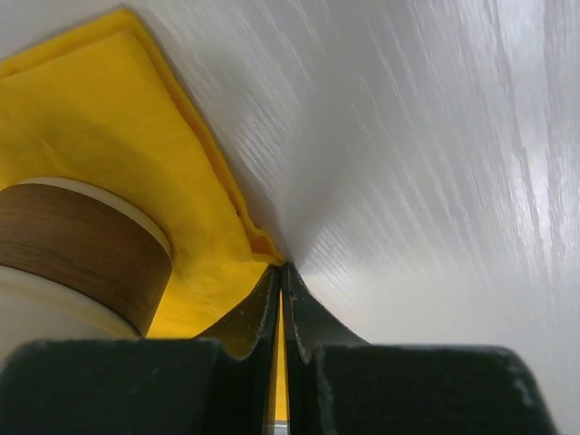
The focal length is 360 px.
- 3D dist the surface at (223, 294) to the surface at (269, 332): 8 cm
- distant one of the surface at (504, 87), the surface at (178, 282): the surface at (178, 282)
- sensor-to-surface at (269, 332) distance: 8 cm
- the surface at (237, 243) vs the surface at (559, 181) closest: the surface at (559, 181)
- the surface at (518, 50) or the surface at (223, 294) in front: the surface at (518, 50)
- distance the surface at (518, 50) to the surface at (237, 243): 10 cm
